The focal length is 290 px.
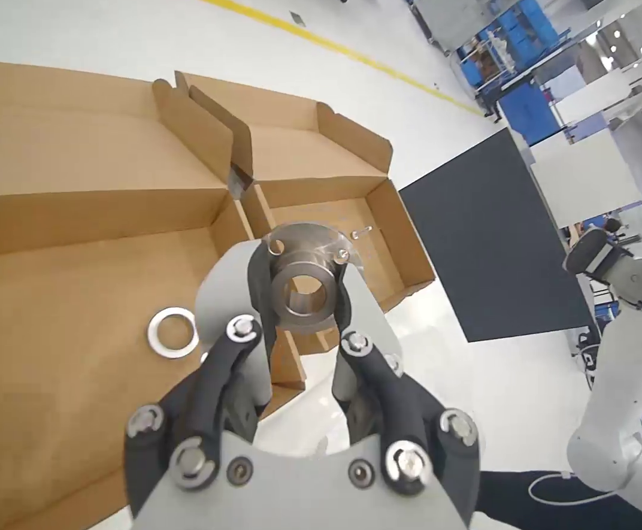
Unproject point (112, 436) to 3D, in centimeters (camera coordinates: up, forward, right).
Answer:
(-14.3, 21.4, -17.4)

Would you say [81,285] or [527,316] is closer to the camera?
[81,285]

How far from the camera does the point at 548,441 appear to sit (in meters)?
2.939

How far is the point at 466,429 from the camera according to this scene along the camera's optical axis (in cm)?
7.2

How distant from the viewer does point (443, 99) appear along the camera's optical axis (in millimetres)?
4270

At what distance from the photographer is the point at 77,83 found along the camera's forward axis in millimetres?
330

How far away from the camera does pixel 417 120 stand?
3.262 m

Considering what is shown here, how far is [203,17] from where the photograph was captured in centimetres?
149.5

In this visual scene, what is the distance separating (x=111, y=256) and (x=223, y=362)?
0.260 metres

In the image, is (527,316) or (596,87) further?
(596,87)

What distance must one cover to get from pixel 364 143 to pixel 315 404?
1.568ft

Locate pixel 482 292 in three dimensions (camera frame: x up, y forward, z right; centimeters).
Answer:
(-11.2, 118.7, 65.2)

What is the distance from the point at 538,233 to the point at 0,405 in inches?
52.27

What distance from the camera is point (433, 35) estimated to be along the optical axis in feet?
16.528

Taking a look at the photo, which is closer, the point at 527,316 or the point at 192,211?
the point at 192,211

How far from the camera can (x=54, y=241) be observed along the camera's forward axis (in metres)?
0.227

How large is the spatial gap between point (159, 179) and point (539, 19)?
6.829 m
